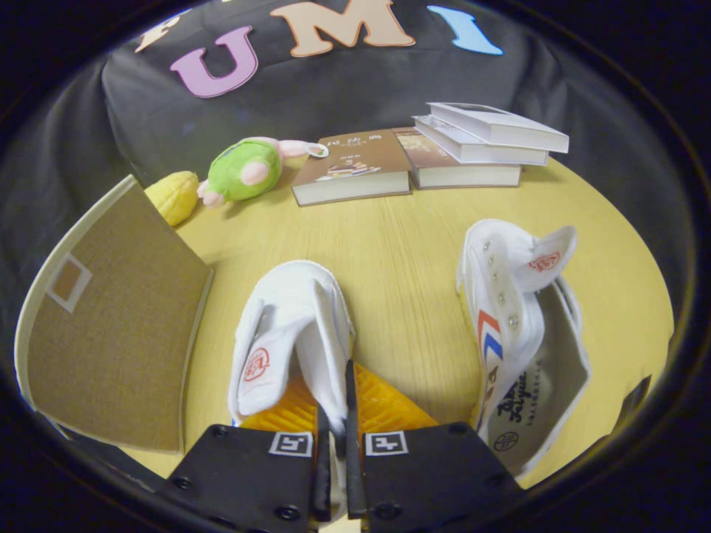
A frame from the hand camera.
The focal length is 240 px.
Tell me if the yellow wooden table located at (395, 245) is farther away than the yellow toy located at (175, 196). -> No.
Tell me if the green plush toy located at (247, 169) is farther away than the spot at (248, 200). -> No.
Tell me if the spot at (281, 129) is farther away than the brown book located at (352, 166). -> Yes.
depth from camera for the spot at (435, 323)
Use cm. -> It's about 18.3 cm away.
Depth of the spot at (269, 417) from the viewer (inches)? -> Maybe 3.0 in.
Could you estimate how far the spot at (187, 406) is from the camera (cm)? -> The spot at (187, 406) sits about 14.3 cm away.
